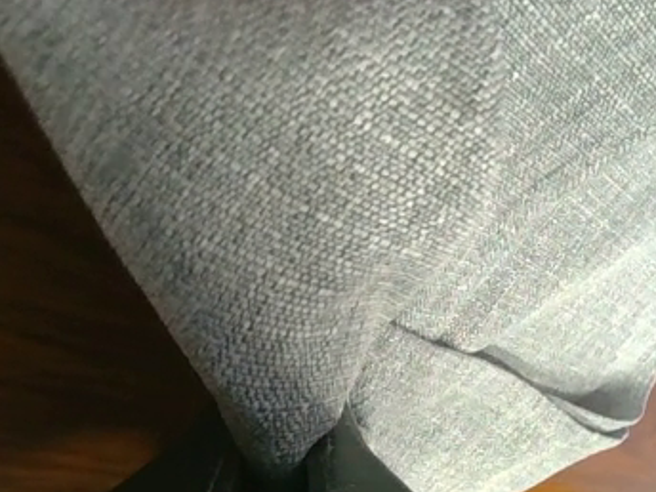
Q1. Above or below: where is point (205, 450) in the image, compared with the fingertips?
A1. below

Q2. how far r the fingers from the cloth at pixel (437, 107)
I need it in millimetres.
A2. 75 mm

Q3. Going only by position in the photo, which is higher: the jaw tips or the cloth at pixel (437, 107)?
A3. the cloth at pixel (437, 107)

